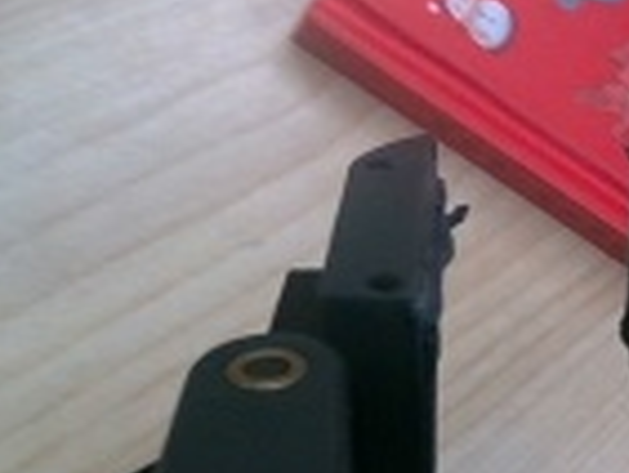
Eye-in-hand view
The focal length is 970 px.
Which is at less depth: the spot at x=60, y=457 or the spot at x=296, y=461?
The spot at x=296, y=461, I think.
Can you tell if the spot at x=278, y=350 is closer to the camera than the spot at x=604, y=104? Reply YES or NO.
YES
Please estimate how far the spot at x=604, y=104 lies from the spot at x=60, y=457.
0.111 m or so.
What's the depth of the spot at x=591, y=60 in this frame?
It's roughly 0.176 m from the lens.
Check whether the distance from the camera to the spot at x=140, y=203 is below 0.07 m. Reply YES or NO.
NO
Could you estimate how far the spot at x=91, y=64 is from the camera?
Depth: 0.161 m.
